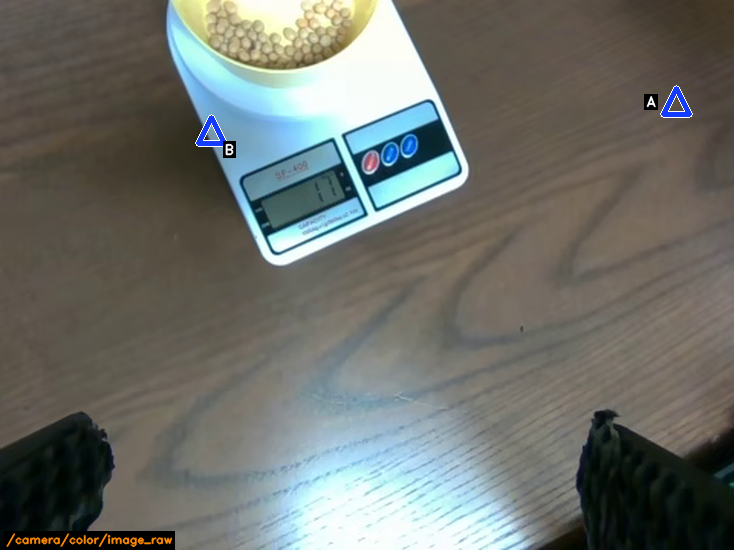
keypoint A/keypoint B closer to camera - keypoint B
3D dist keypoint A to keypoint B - 35 cm
